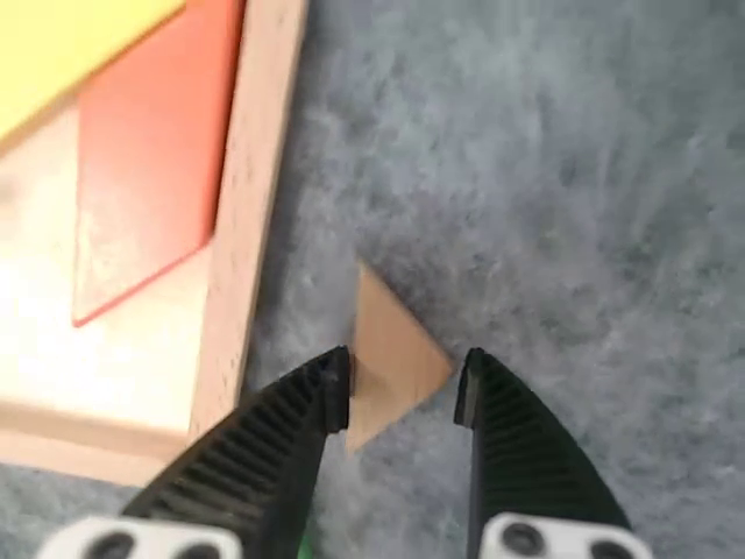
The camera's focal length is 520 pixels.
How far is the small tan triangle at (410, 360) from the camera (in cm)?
12.3
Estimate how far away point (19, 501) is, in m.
0.137
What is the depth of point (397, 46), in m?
0.103
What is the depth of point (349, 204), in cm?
11.4
